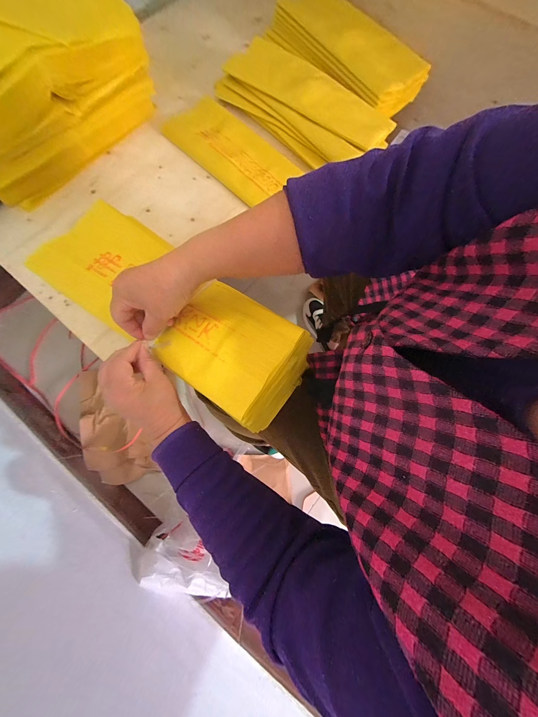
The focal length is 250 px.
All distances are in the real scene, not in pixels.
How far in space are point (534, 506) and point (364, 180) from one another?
0.242 m

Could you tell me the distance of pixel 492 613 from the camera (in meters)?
0.105

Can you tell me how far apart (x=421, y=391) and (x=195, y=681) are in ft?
2.122

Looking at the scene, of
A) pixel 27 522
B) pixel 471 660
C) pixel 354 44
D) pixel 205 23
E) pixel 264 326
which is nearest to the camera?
pixel 471 660

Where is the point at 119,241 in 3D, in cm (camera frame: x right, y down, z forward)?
(-21.1, -16.6, 35.5)

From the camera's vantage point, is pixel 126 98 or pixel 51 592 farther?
pixel 126 98

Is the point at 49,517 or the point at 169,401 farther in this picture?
the point at 49,517

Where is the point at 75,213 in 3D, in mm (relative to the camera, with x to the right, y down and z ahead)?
(-382, -286, 497)

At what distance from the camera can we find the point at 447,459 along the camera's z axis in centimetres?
15.0

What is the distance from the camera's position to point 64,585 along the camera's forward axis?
439mm

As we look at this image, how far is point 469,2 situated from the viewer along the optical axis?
0.501 m

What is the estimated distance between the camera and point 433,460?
0.156 metres

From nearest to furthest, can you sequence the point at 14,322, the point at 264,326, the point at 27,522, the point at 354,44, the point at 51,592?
1. the point at 264,326
2. the point at 51,592
3. the point at 27,522
4. the point at 354,44
5. the point at 14,322

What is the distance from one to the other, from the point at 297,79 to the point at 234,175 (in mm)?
238

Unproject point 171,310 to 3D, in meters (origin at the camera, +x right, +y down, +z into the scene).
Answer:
(-0.106, -0.053, 0.273)

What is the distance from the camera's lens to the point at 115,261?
1.124 ft

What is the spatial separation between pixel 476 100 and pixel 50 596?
1.350 meters

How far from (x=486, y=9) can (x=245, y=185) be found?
0.578 m

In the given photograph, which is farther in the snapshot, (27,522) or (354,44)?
(354,44)

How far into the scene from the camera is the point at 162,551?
579 millimetres

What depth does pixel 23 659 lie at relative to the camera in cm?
33.6

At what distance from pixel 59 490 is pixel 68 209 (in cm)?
60.6

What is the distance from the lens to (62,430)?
2.517ft
